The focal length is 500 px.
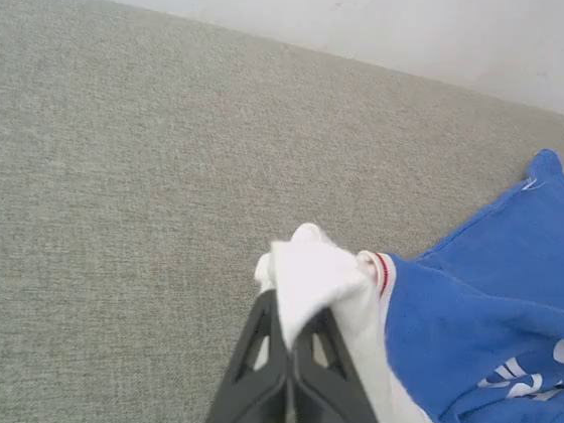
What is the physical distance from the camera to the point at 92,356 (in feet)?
0.615

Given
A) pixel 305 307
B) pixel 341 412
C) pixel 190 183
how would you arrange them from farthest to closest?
pixel 190 183
pixel 305 307
pixel 341 412

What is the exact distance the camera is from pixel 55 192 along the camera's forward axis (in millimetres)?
230

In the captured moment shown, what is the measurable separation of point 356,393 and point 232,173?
0.697ft

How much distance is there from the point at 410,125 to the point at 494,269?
0.459 ft

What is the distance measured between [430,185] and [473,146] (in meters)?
0.091

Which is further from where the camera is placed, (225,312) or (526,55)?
(526,55)

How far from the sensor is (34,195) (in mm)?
224

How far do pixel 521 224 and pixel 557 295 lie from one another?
58 millimetres

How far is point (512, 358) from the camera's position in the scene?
0.751ft

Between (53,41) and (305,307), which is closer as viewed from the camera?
(305,307)

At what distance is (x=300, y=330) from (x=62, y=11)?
340 millimetres

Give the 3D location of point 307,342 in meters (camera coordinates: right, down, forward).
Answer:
(0.004, 0.023, 0.085)

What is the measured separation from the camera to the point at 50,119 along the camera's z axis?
0.261 m

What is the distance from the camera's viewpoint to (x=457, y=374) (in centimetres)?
21.7

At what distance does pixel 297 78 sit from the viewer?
0.383 metres

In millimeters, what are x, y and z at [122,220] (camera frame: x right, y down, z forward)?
(-73, 4, 231)

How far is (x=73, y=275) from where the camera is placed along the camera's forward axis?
0.205 m

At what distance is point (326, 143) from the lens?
1.080 feet

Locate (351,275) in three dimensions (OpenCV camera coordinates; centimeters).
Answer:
(1.3, 1.3, 9.6)

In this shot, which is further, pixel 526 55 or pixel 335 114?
pixel 526 55

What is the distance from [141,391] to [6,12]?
266mm

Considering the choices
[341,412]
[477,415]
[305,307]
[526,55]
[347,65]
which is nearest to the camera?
[341,412]
